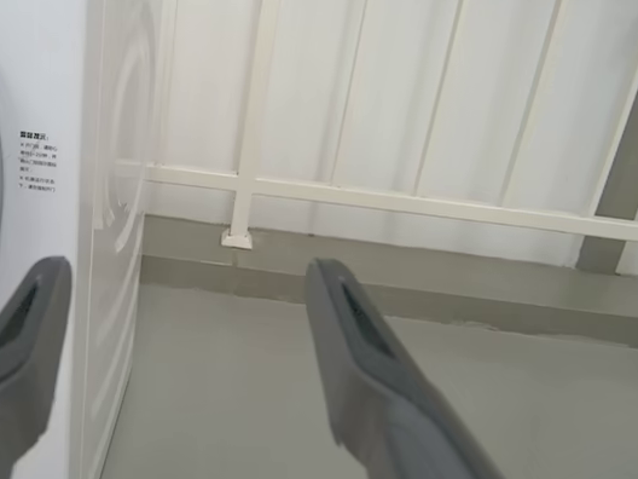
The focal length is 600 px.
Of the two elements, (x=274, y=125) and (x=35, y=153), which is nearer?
(x=35, y=153)

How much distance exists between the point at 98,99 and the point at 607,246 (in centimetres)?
149.9

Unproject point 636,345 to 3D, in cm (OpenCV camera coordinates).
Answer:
(67.6, 23.2, 149.6)

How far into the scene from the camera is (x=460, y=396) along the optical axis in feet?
3.867

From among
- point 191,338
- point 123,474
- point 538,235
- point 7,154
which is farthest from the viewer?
point 538,235

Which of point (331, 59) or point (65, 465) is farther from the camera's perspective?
point (331, 59)

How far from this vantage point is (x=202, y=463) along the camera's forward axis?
2.808ft

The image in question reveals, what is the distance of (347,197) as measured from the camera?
4.915ft

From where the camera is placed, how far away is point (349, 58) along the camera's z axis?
145.9cm

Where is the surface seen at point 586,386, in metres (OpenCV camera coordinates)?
(0.499, 0.283, 1.294)

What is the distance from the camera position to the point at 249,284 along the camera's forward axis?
137.0cm

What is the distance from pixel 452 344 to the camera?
4.491 ft

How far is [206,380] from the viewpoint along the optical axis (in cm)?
104.2

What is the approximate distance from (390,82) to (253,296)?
0.608 metres

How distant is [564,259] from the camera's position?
1.693 meters

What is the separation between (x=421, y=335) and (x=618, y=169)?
2.125 feet

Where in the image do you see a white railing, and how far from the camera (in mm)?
[485,23], 1458 mm

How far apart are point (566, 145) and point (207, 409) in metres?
1.086
